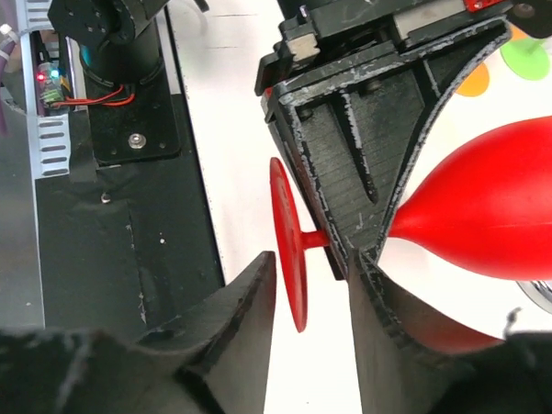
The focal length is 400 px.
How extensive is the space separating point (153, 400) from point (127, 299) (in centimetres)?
29.0

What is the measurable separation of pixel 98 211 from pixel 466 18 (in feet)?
0.979

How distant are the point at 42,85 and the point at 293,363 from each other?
321 millimetres

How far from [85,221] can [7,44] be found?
18.2 cm

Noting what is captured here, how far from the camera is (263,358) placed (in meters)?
0.114

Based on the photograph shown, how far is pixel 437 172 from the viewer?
176 millimetres

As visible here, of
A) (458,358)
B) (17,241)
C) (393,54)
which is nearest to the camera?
(458,358)

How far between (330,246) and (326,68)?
2.86 inches

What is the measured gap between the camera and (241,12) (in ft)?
1.421

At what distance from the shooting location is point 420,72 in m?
0.156

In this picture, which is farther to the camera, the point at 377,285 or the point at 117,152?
the point at 117,152

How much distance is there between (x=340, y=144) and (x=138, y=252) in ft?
0.744

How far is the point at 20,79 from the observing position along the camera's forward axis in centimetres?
36.6

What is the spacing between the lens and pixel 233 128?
383 mm

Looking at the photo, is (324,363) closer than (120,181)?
Yes

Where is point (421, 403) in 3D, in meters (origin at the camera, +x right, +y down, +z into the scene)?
(0.020, 0.027, 0.052)

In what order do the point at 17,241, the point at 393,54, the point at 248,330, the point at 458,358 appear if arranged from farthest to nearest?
1. the point at 17,241
2. the point at 393,54
3. the point at 248,330
4. the point at 458,358

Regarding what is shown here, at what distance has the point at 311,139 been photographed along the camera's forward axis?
0.157m

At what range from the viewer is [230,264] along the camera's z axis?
1.110ft

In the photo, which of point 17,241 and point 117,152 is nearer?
point 17,241

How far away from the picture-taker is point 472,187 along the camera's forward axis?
16.0cm

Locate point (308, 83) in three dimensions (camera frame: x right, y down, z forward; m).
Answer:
(0.012, -0.045, 0.144)

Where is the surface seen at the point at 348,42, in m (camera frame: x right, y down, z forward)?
(0.027, -0.061, 0.146)
